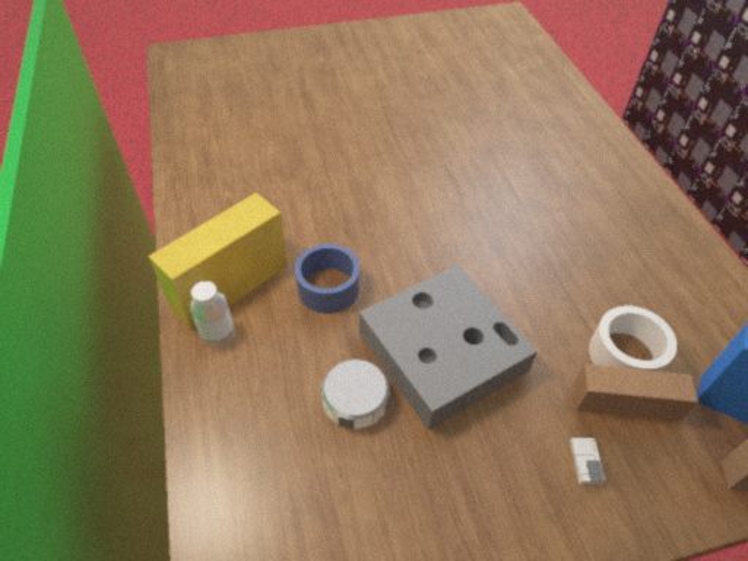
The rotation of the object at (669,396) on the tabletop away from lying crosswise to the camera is 6 degrees.
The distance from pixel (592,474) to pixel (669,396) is 13 centimetres.
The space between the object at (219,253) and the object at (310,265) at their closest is 3 centimetres.
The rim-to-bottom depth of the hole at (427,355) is 2 centimetres.
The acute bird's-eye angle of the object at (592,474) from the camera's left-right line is 89 degrees.
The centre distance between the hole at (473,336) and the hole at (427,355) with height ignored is 7 centimetres.
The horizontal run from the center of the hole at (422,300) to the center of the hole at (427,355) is 9 centimetres.
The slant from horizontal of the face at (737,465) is 90 degrees.
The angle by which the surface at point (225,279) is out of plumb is 0 degrees.
